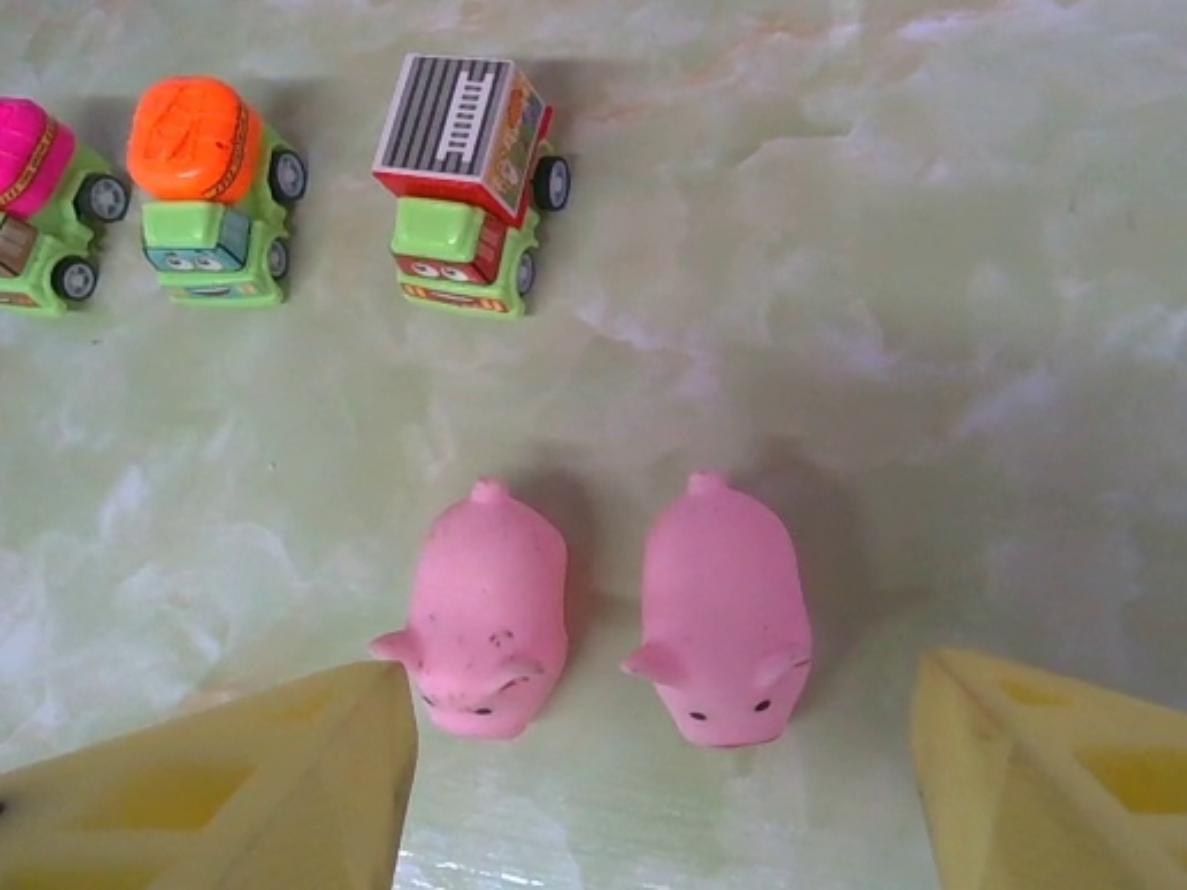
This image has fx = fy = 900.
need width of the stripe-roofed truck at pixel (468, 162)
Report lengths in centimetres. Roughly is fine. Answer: 5 centimetres
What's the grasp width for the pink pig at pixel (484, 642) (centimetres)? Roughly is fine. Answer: 3 centimetres
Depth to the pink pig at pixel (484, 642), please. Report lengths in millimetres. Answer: 166 millimetres
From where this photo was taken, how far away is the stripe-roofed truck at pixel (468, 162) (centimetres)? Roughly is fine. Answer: 18 centimetres
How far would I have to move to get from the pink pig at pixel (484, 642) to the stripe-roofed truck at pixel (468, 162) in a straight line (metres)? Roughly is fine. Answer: 0.09 metres
